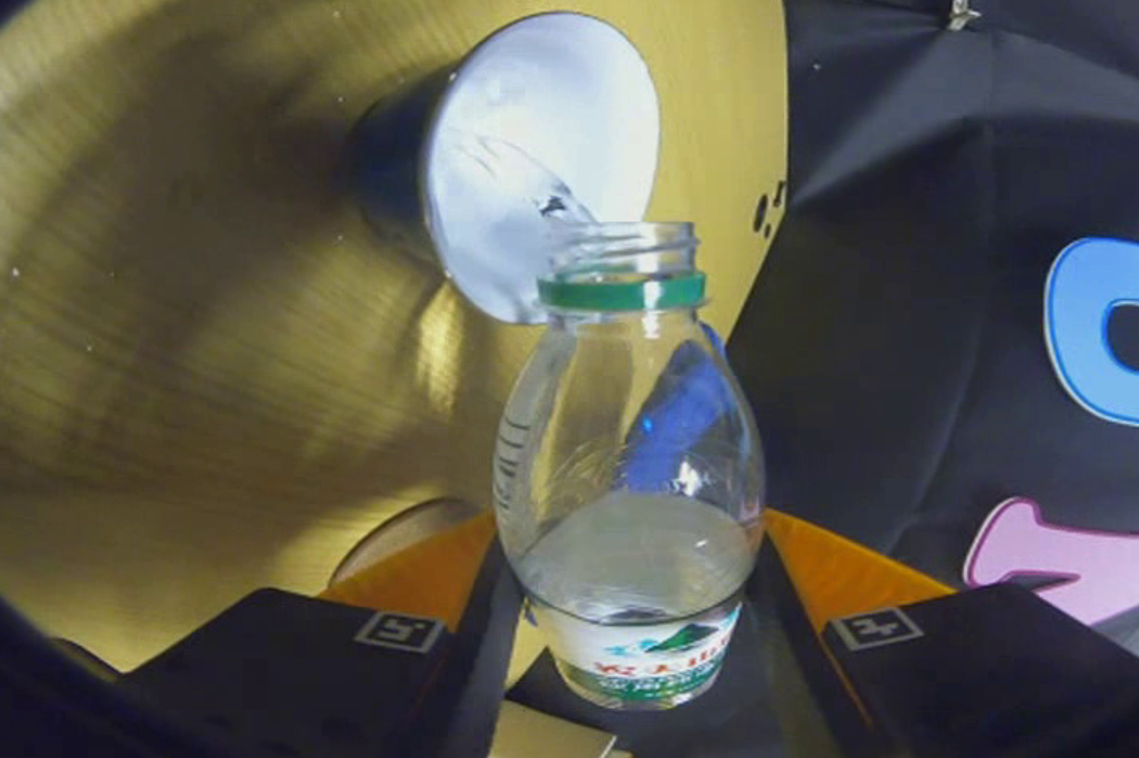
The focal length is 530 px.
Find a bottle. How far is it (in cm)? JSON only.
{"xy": [632, 453], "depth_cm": 10.0}
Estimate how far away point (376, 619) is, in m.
0.078
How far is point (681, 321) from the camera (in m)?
0.103
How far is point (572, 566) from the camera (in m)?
0.103
